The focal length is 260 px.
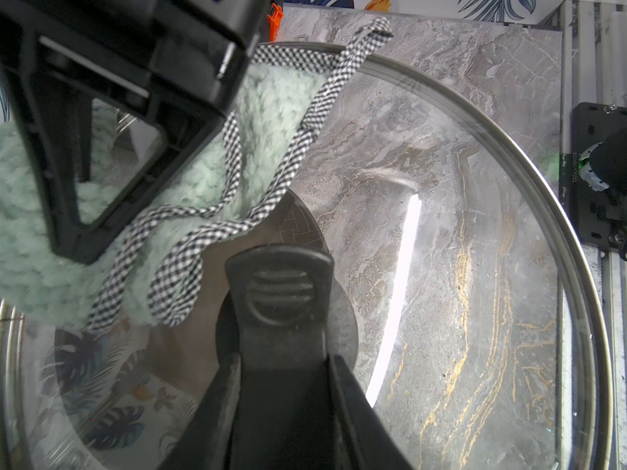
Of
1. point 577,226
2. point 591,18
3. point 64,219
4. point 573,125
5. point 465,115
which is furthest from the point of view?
point 591,18

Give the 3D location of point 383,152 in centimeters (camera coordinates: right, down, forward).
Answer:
(10.3, -11.7, 40.4)

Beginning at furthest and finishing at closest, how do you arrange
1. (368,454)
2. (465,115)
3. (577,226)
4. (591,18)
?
1. (591,18)
2. (577,226)
3. (465,115)
4. (368,454)

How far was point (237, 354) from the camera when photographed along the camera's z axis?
8.9 cm

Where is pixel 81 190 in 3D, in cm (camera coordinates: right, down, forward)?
(-9.5, -1.7, 9.8)

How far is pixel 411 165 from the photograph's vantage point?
1.294 ft

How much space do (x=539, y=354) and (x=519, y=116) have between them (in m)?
0.311

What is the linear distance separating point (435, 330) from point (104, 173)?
0.357 metres

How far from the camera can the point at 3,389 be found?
0.401 ft

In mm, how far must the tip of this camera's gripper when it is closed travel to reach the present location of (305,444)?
24

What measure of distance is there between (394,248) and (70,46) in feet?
1.170

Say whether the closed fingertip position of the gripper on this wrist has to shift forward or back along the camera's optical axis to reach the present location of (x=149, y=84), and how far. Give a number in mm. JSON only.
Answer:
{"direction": "back", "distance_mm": 30}

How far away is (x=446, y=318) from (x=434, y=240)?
0.093 m

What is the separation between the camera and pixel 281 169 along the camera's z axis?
104 millimetres

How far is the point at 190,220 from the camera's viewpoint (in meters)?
0.099

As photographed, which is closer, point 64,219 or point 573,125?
point 64,219

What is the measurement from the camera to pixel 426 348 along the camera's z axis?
0.333 meters

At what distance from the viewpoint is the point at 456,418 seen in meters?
0.312

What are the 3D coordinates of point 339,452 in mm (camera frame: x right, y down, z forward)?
(7, 56, 76)

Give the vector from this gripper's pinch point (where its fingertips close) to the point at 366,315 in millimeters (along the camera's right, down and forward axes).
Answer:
(75, 49, 249)

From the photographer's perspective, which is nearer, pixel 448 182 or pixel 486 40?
pixel 448 182

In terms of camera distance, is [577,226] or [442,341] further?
[577,226]

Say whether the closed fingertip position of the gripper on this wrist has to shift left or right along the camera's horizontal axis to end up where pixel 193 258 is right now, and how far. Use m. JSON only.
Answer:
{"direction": "left", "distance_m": 0.036}

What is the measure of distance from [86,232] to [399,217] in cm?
35.4

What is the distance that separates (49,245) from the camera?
91 mm

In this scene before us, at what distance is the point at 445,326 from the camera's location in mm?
339

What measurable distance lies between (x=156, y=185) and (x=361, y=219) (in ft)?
1.038
